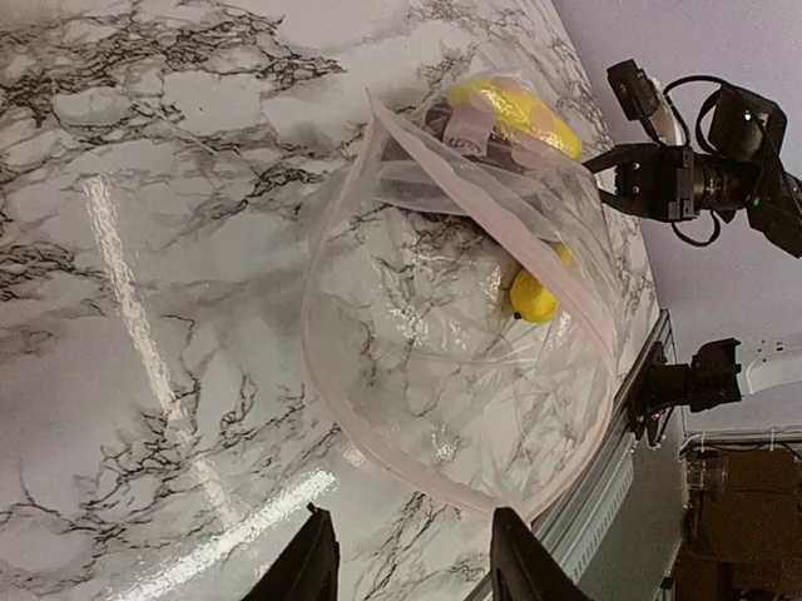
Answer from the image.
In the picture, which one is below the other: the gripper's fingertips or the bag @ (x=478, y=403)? the gripper's fingertips
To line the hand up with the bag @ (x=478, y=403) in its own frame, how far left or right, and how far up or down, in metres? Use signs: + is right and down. [0.048, 0.098]
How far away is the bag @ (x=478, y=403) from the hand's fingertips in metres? 0.209
